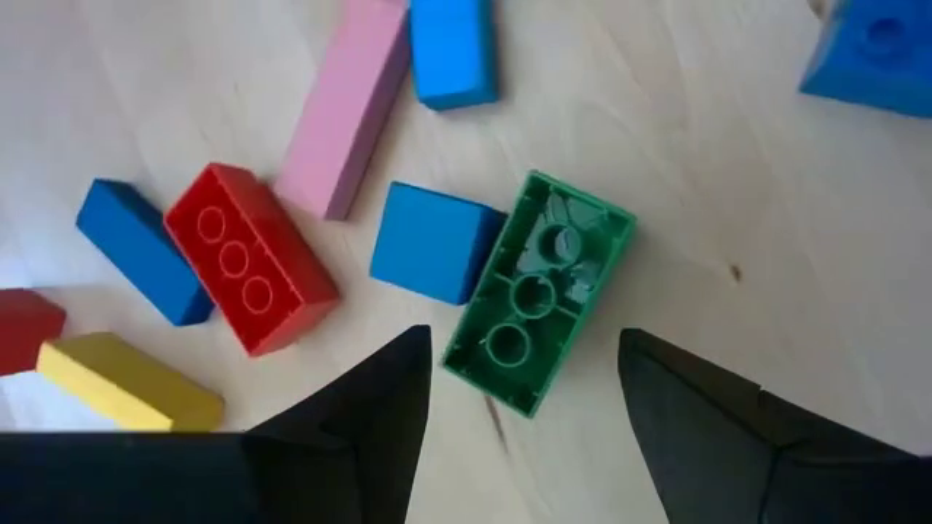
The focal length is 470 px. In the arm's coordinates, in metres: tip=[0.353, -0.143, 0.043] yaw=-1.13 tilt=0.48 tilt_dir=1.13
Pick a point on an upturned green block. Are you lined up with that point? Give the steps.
Upturned green block: at (538, 293)
Spot straight below the gripper: (535, 335)
Offset right in the image ≈ 0.000 m
Offset up in the image ≈ 0.012 m
Image right, in the arm's axes = (cos(yaw), sin(yaw)) = (cos(-1.13), sin(-1.13)) = (0.427, -0.904)
Image up, in the arm's axes = (-sin(yaw), cos(yaw)) = (0.904, 0.427)
Move = offset right * image right + offset up * image up = 0.000 * (0.427, -0.904) + 0.012 * (0.904, 0.427) = (0.011, 0.005) m
Goal = tip + move = (0.353, -0.143) + (0.011, 0.005) = (0.364, -0.138) m
Distance to move = sqrt(0.011^2 + 0.005^2) = 0.012 m
Lined up (within 0.02 m)? 0.012 < 0.02, so yes
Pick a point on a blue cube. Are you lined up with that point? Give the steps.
Blue cube: at (425, 242)
Spot straight below the gripper: (535, 335)
Offset right in the image ≈ -0.029 m
Offset up in the image ≈ 0.027 m
Image right, in the arm's axes = (cos(yaw), sin(yaw)) = (cos(-1.13), sin(-1.13)) = (0.427, -0.904)
Image up, in the arm's axes = (-sin(yaw), cos(yaw)) = (0.904, 0.427)
Move = offset right * image right + offset up * image up = -0.029 * (0.427, -0.904) + 0.027 * (0.904, 0.427) = (0.012, 0.038) m
Goal = tip + move = (0.353, -0.143) + (0.012, 0.038) = (0.365, -0.105) m
Distance to move = sqrt(0.012^2 + 0.038^2) = 0.040 m
Lined up (within 0.02 m)? 0.040 >= 0.02, so no
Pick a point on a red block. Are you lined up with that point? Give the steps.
Red block: at (251, 258)
Spot straight below the gripper: (535, 335)
Offset right in the image ≈ -0.100 m
Offset up in the image ≈ 0.024 m
Image right, in the arm's axes = (cos(yaw), sin(yaw)) = (cos(-1.13), sin(-1.13)) = (0.427, -0.904)
Image up, in the arm's axes = (-sin(yaw), cos(yaw)) = (0.904, 0.427)
Move = offset right * image right + offset up * image up = -0.100 * (0.427, -0.904) + 0.024 * (0.904, 0.427) = (-0.021, 0.101) m
Goal = tip + move = (0.353, -0.143) + (-0.021, 0.101) = (0.332, -0.042) m
Distance to move = sqrt((-0.021)^2 + 0.101^2) = 0.103 m
Lined up (within 0.02 m)? 0.103 >= 0.02, so no
